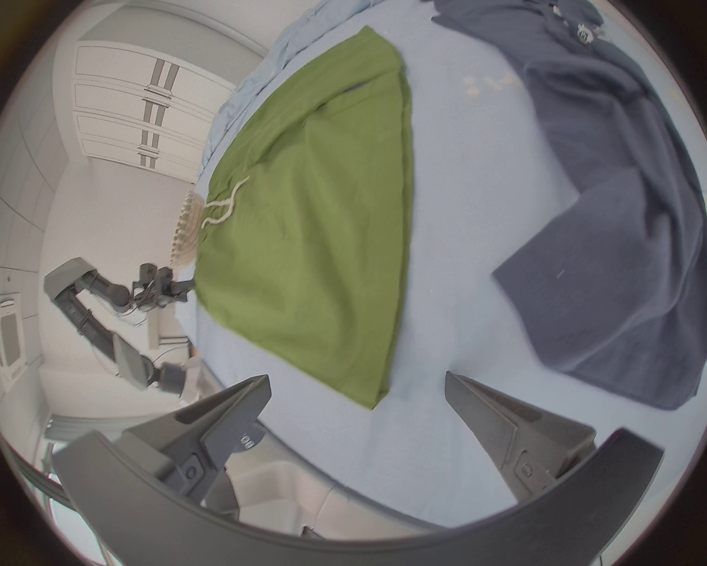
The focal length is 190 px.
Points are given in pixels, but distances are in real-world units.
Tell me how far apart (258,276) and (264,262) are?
17 millimetres

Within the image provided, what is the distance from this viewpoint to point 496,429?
0.148 feet

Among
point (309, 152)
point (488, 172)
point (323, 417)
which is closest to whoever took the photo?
point (488, 172)

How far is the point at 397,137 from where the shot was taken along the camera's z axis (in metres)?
0.119

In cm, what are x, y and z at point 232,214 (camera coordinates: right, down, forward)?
(-20.0, -11.5, 27.6)

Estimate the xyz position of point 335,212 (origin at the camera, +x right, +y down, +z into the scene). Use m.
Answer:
(-0.013, -0.055, 0.144)

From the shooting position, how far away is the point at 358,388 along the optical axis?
11.5cm

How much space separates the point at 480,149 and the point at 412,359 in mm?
136

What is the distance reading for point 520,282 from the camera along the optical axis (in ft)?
0.244

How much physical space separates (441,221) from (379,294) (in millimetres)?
58

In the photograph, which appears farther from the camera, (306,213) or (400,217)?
(306,213)

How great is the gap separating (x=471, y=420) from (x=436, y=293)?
0.218 ft

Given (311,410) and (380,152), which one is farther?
(311,410)

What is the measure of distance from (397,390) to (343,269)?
8.9 cm

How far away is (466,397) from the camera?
67mm

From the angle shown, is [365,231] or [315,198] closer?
[365,231]

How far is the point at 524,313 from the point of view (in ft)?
0.236

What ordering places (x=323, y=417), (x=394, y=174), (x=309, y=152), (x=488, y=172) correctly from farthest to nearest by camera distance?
(x=309, y=152) > (x=323, y=417) > (x=394, y=174) > (x=488, y=172)

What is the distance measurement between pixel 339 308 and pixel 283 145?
232 mm

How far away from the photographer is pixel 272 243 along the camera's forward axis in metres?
0.188

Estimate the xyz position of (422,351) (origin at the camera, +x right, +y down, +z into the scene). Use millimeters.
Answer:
(41, 40, 104)

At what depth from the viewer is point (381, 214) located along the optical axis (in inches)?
4.77

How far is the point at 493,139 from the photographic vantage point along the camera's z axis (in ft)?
0.273
